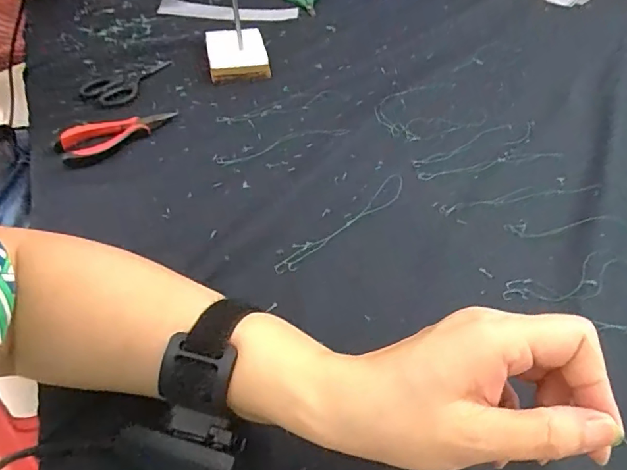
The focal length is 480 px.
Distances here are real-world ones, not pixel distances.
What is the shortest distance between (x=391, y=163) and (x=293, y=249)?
14.7 centimetres

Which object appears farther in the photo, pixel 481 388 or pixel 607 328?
pixel 607 328

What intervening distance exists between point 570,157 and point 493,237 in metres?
0.162

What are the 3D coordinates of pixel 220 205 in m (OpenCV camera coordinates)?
(-0.081, -0.026, 0.434)

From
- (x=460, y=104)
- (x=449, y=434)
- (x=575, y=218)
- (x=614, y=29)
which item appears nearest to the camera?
(x=449, y=434)

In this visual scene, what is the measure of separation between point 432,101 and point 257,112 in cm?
20.1

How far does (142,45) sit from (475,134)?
42.6 cm

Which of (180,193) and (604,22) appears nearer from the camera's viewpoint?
(180,193)

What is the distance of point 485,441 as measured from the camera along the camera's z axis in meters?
0.192

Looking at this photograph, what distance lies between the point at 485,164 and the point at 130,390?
1.220 feet

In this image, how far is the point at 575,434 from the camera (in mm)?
187

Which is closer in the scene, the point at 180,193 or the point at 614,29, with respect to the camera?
the point at 180,193

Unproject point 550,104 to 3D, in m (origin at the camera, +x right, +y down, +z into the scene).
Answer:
(0.285, -0.157, 0.563)

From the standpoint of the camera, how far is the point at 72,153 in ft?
1.517

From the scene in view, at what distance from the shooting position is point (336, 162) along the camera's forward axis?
18.60 inches

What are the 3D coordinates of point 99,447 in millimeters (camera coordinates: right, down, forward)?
(-117, 118, 277)

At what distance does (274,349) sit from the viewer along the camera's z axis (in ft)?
0.784

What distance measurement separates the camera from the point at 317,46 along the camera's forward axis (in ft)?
2.160

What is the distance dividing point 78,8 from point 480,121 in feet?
1.936

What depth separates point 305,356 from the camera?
23.7cm

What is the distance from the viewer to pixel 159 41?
2.116 feet

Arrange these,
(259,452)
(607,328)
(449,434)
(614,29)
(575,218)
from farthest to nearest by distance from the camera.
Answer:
1. (614,29)
2. (575,218)
3. (607,328)
4. (259,452)
5. (449,434)

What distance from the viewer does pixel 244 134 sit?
19.87 inches
